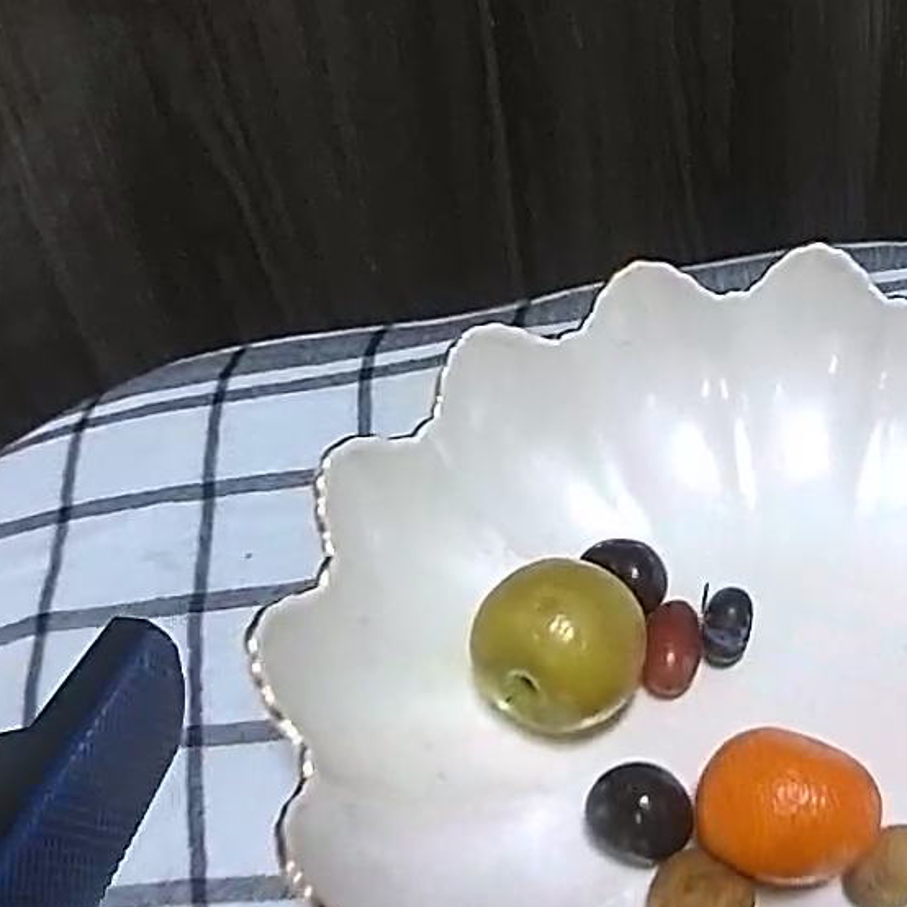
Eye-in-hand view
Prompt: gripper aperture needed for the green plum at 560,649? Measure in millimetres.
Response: 47mm.

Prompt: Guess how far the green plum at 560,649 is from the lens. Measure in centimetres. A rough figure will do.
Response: 26cm.

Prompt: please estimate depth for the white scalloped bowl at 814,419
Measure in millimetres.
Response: 338mm.

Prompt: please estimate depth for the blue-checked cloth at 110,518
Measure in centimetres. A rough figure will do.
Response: 36cm.

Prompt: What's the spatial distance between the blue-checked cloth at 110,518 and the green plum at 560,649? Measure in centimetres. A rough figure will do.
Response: 20cm.

